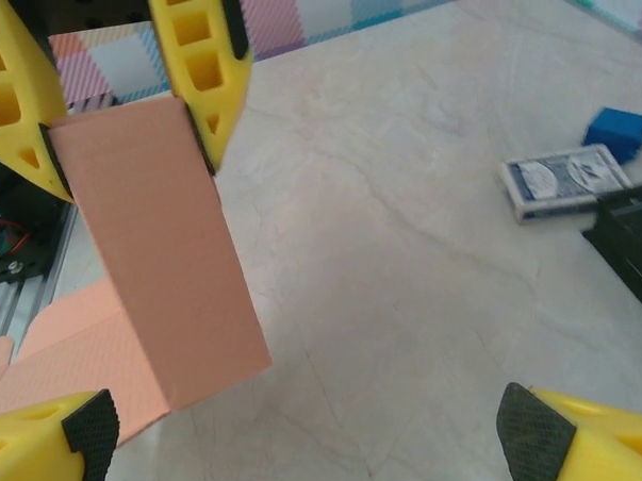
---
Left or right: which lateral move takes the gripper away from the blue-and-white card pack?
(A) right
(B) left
B

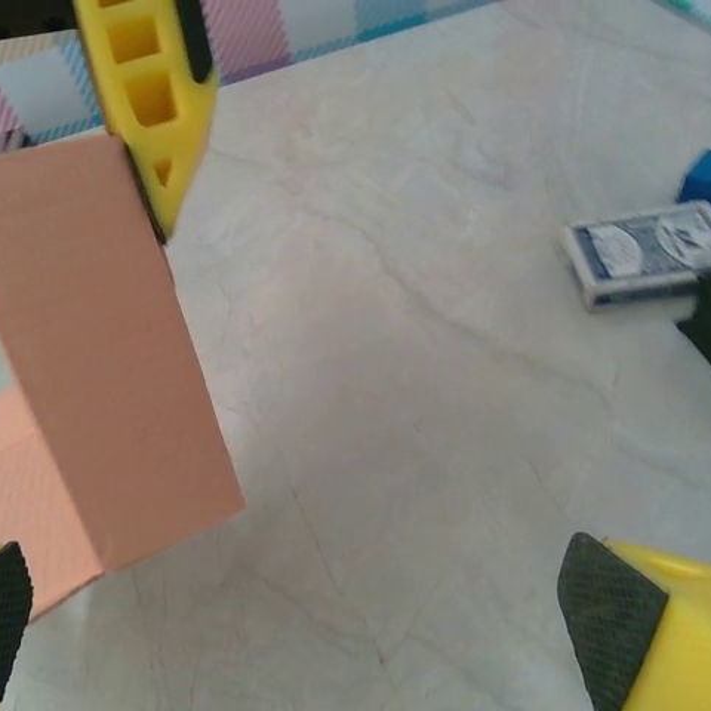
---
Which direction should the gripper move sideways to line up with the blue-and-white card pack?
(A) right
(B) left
A

